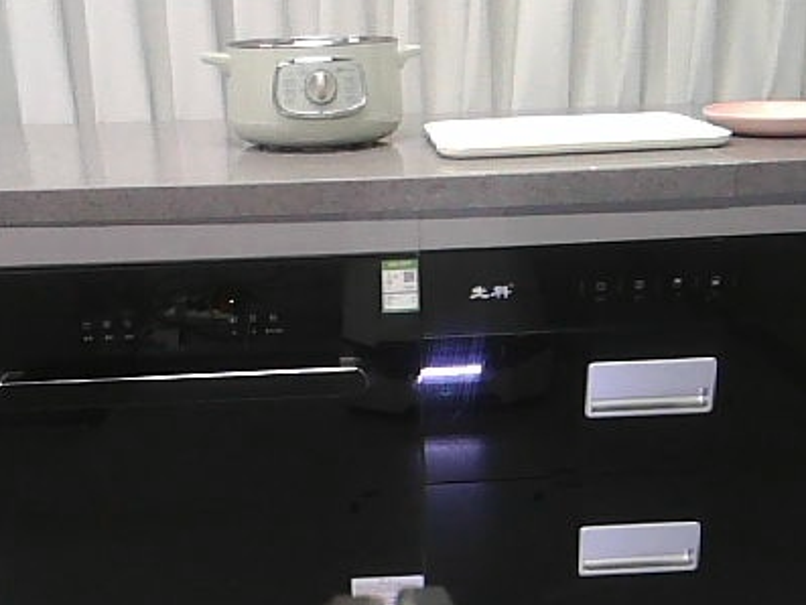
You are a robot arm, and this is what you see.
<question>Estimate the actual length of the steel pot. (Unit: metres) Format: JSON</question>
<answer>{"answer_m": 0.24}</answer>
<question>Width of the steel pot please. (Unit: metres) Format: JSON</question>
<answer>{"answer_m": 0.14}</answer>
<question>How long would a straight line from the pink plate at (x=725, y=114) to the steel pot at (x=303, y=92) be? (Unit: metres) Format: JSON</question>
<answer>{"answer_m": 0.59}</answer>
